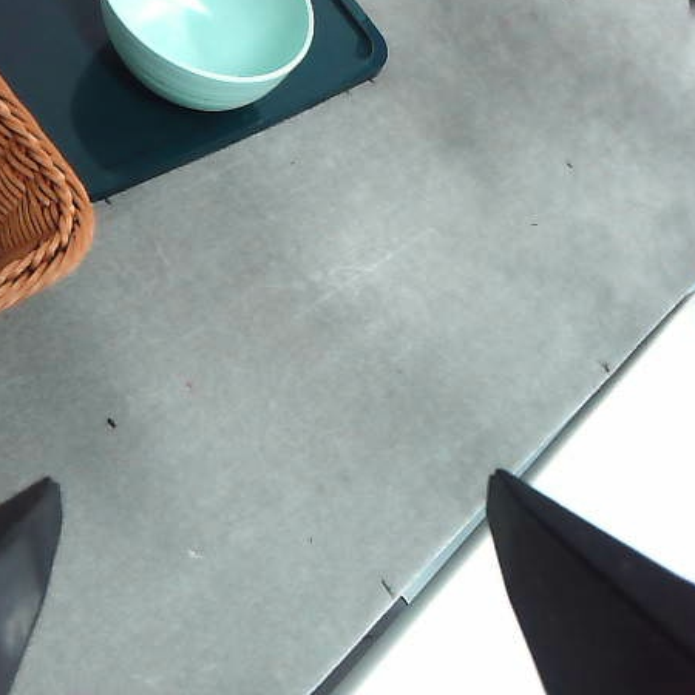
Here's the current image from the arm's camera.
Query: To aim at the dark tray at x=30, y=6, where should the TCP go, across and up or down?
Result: 5.7 in to the left, 4.0 in up
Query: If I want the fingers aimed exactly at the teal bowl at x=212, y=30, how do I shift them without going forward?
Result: 1.7 in to the left, 3.6 in up
